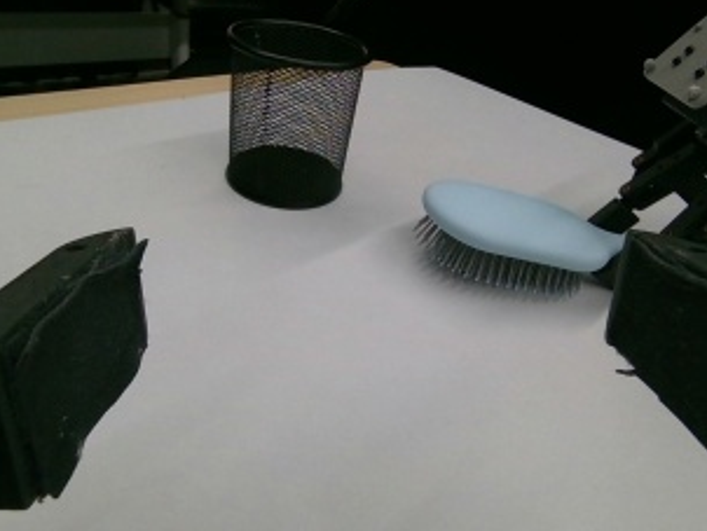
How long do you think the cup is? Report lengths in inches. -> 4.9 inches.
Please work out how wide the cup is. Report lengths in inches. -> 3.0 inches.
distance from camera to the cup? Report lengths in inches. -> 11.0 inches.
